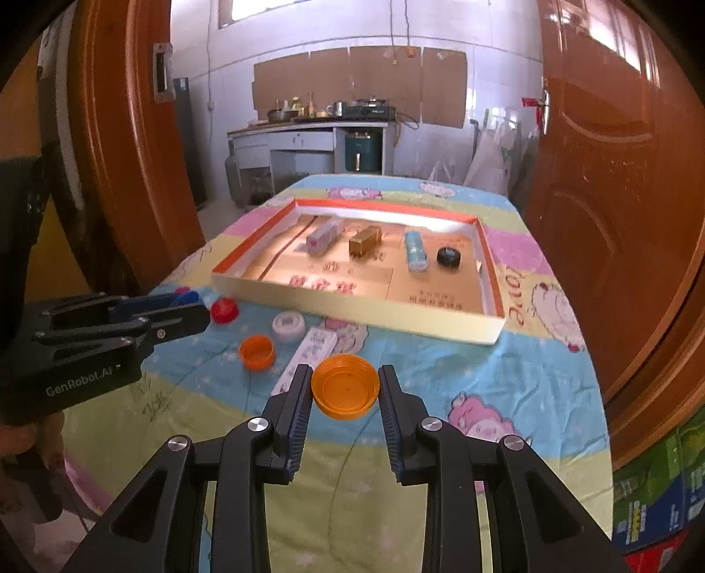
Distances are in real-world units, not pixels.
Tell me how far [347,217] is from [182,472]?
0.421 metres

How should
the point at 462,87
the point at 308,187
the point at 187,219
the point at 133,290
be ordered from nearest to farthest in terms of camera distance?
the point at 133,290, the point at 187,219, the point at 308,187, the point at 462,87

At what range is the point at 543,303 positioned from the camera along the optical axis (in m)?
0.265

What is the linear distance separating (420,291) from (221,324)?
21.0cm

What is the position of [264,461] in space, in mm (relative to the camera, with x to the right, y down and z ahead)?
(-23, 44, 63)

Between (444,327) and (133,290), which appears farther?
(133,290)

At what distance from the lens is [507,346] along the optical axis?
0.220m

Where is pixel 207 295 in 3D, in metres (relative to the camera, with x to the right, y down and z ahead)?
(-0.165, -0.008, 0.290)

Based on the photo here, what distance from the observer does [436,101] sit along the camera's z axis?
1.545 metres

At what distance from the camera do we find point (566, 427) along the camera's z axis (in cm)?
15.1

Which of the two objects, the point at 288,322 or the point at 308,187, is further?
the point at 308,187

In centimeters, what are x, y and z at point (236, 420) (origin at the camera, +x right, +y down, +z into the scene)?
(-8.4, 8.9, 17.8)

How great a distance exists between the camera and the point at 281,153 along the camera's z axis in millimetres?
1794

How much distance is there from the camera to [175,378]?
0.203 metres

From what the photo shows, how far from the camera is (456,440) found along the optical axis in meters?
0.064

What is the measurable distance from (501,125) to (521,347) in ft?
4.563

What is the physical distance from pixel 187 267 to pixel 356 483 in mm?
346

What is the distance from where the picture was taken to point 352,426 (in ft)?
0.575

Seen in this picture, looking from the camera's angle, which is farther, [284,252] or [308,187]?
[308,187]

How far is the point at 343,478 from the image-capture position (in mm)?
146

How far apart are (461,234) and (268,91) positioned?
2410 millimetres

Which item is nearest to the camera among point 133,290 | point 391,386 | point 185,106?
point 391,386

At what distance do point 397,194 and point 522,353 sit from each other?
0.427 m
